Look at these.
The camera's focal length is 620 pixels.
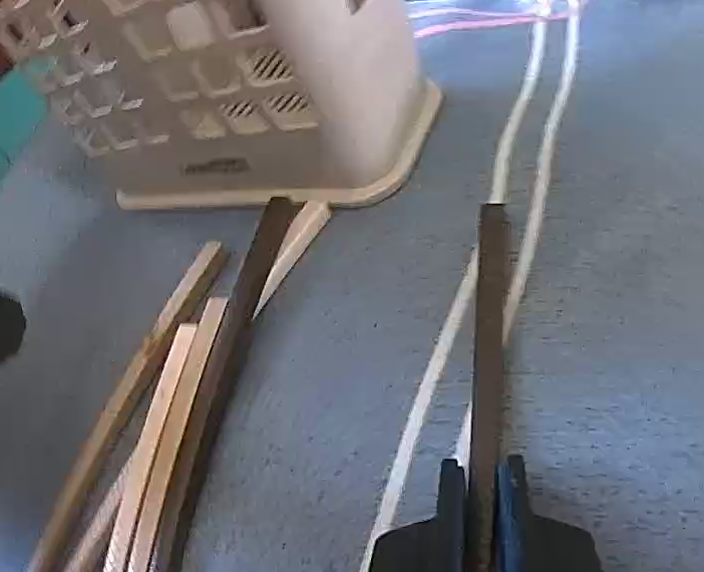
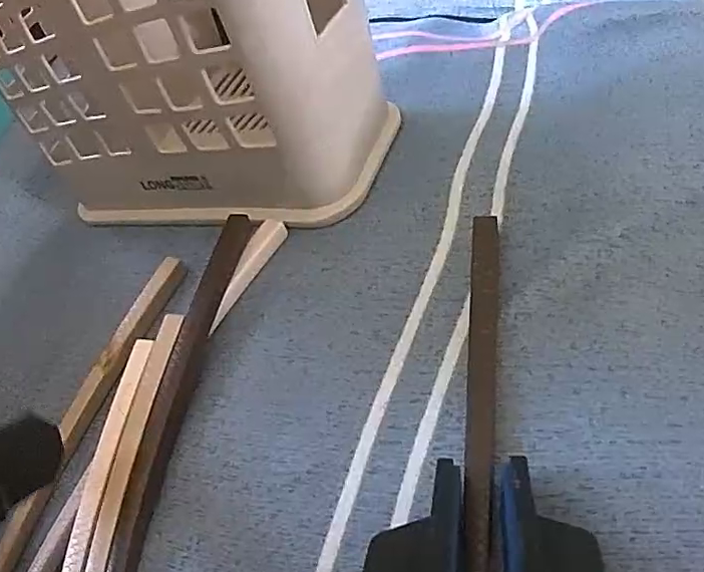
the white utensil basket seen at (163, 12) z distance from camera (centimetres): 14.8
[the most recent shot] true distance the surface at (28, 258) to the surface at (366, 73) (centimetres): 15.7
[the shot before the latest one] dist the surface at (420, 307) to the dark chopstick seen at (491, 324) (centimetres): 2.1
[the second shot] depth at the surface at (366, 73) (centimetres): 19.4
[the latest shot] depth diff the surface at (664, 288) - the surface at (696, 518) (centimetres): 3.6
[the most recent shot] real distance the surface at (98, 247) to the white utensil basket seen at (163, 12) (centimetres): 10.6
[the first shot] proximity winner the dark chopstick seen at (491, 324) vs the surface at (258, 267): dark chopstick seen at (491, 324)
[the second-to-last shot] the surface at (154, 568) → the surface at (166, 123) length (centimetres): 13.4
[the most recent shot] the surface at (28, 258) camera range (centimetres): 23.5
